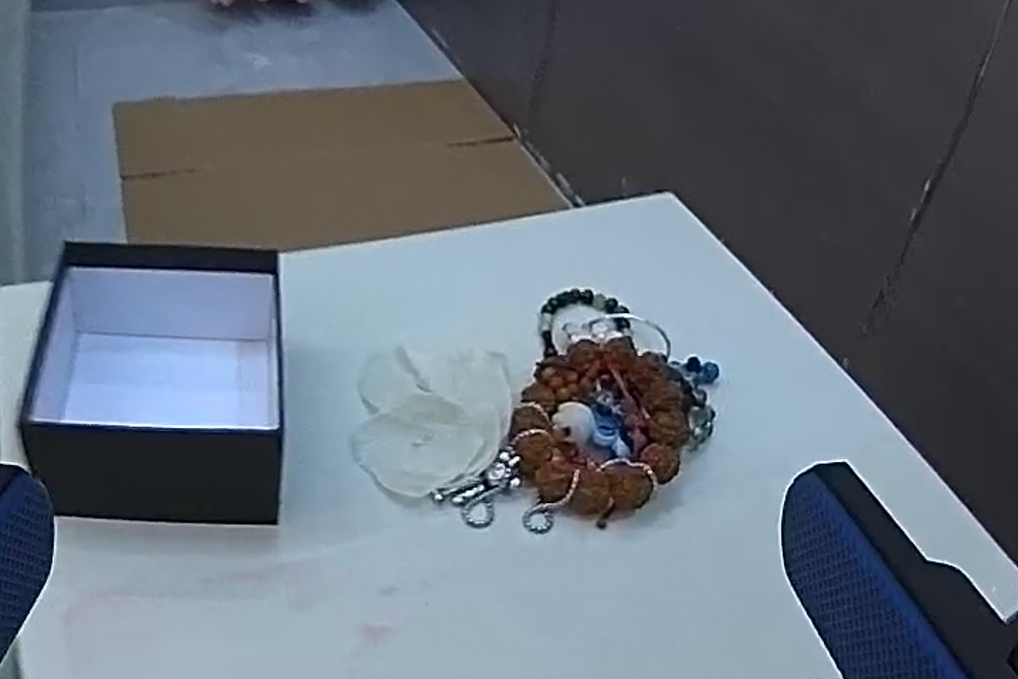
How wide must the gripper open to fit around the white cloth near (441,410)?
Options: 4.1 inches | 2.6 inches | 6.6 inches
Answer: 2.6 inches
Calculate the distance from the white cloth near (441,410) to the black box near (158,430).
Options: 9.6 inches | 3.5 inches | 5.8 inches
Answer: 5.8 inches
Which is at a greater distance from the camera, the black box or the white cloth near (441,410)?
Options: the black box | the white cloth
Answer: the white cloth
